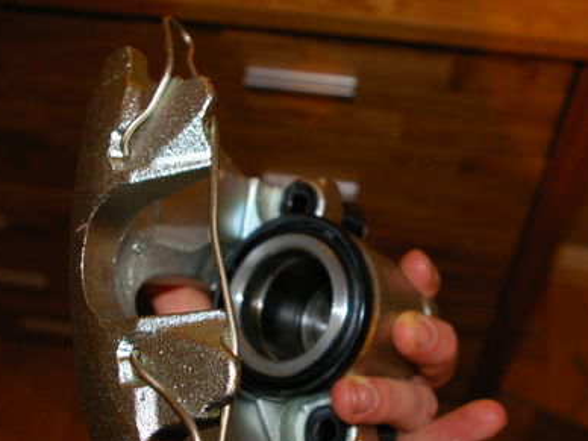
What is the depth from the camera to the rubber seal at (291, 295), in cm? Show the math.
Edges: (298, 215), (298, 395)
Physical size parallel to the image plane ≈ 6.5 cm
Size in the image = 395 - 215 = 180 px
Focal length ≈ 830 px
Distance from the camera = focal length · physical size / size in the image = 830 · 6.5 / 180 = 30.0 cm
